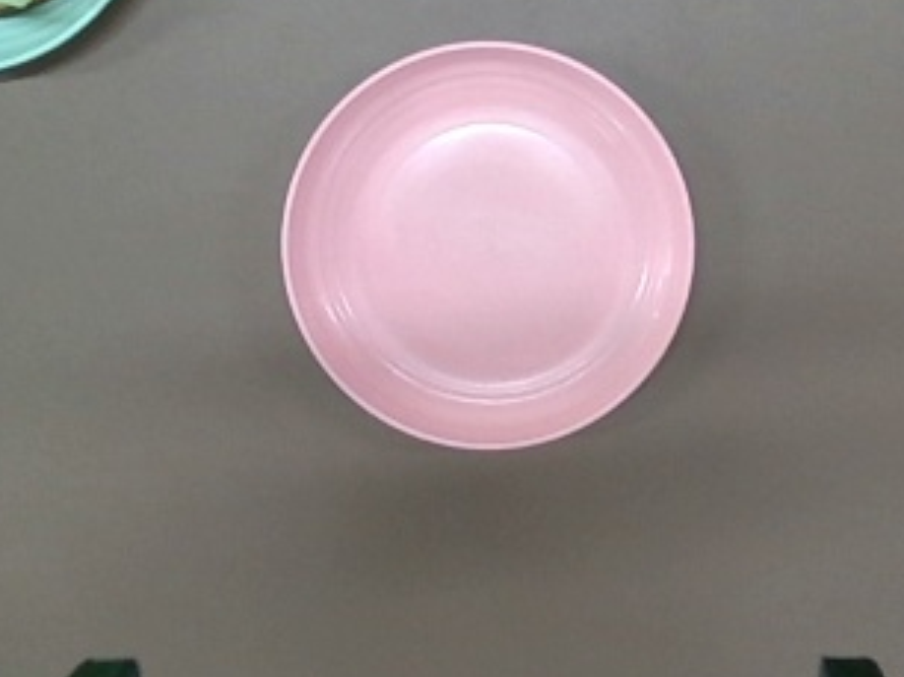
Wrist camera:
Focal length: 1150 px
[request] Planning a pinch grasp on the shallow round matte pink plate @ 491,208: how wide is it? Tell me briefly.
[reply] For the shallow round matte pink plate @ 491,208, the width is 19.7 cm.
